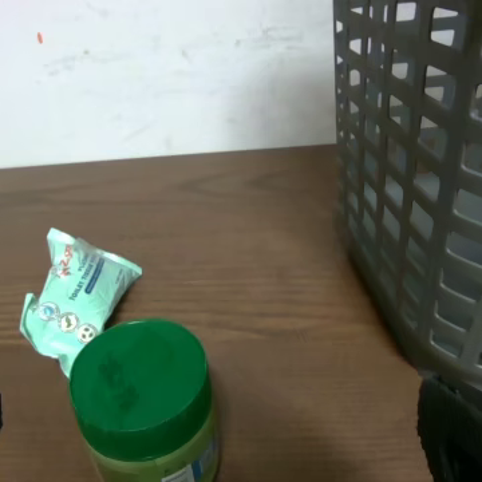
Prompt: Which direction in the image should the green-lidded jar move to be in line with the gripper? Say right or left.
Response: right

Prompt: If the robot moves its gripper to the right, does the gripper move away from the mint-green sachet? Return a boolean.
Response: true

Prompt: When the mint-green sachet is moved over to the green-lidded jar, does it end up farther from the camera or closer to it?
Response: closer

Prompt: If the mint-green sachet were slid to the green-lidded jar, which way would it move in the image, down or up?
Response: down

